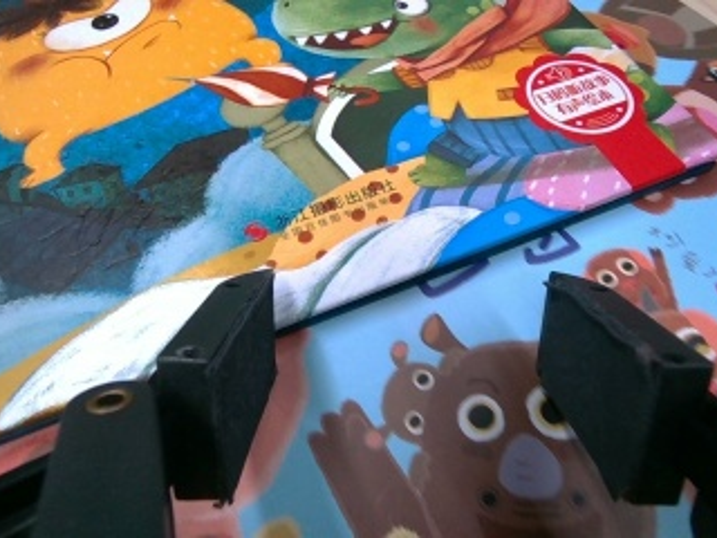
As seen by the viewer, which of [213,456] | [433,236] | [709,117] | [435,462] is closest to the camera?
[213,456]

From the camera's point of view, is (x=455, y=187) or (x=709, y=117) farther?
(x=709, y=117)

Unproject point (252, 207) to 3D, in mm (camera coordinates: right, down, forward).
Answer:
(-23, -14, 107)

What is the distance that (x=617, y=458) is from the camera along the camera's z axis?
6.7 centimetres

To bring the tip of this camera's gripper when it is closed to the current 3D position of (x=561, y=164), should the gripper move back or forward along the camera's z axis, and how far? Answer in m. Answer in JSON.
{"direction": "forward", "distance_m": 0.019}

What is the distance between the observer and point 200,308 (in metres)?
0.07

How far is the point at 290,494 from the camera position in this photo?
9.4cm

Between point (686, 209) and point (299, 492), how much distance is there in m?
0.12

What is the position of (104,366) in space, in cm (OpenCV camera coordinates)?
(-4.5, 1.7, 8.7)

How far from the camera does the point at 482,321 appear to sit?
0.368 ft

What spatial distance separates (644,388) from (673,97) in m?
0.13

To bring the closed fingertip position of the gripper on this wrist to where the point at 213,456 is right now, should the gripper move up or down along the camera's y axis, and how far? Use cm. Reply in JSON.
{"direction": "down", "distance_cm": 1.8}

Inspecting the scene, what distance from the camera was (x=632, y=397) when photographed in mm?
63

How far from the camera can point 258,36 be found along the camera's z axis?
0.520ft

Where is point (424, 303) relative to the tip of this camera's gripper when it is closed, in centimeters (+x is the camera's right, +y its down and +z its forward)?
(0.6, 0.2, 0.2)

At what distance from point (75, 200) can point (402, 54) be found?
0.10 meters

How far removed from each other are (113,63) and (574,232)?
0.463ft

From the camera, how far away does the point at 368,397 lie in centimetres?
10.3

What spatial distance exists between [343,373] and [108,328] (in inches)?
1.87

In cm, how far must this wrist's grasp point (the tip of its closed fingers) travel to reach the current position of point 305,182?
3.4

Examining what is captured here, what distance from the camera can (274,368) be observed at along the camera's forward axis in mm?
104

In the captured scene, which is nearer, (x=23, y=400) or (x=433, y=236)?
(x=23, y=400)

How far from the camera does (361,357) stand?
4.25 inches

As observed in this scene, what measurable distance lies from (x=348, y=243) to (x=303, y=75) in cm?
6.7

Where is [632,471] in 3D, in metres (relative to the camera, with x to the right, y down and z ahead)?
(0.036, 0.026, 0.063)

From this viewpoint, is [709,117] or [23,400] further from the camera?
[709,117]

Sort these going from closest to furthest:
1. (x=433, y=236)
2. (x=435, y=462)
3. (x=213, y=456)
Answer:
(x=213, y=456) < (x=435, y=462) < (x=433, y=236)
